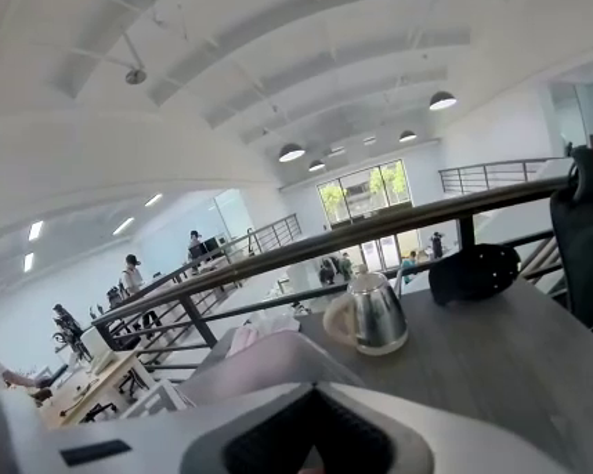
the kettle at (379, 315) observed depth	444 millimeters.
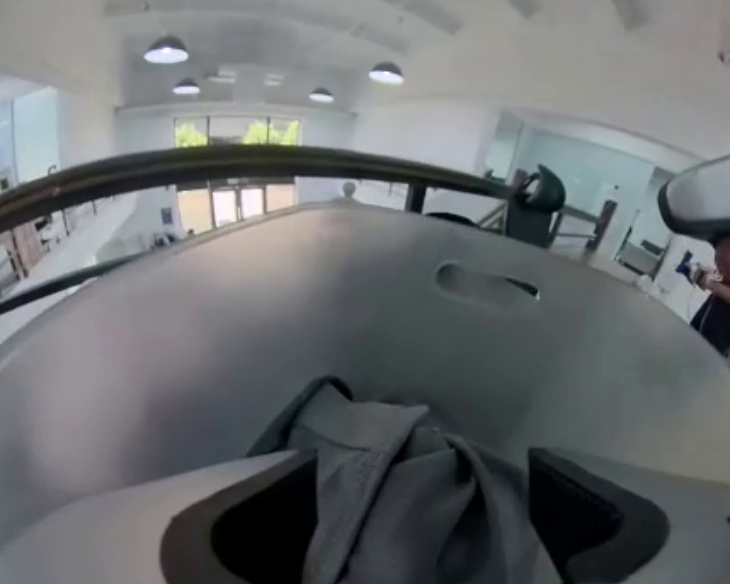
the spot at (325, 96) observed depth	5511 millimeters.
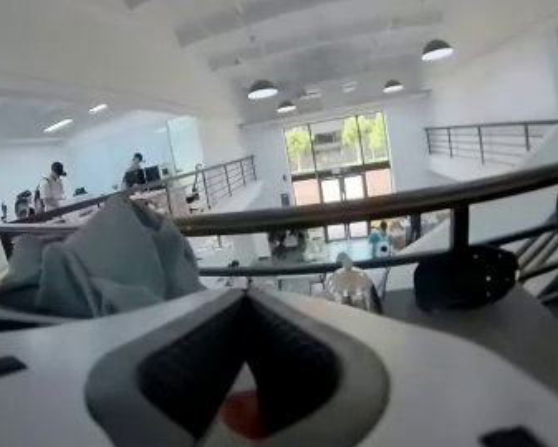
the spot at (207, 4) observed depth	2843 millimeters.
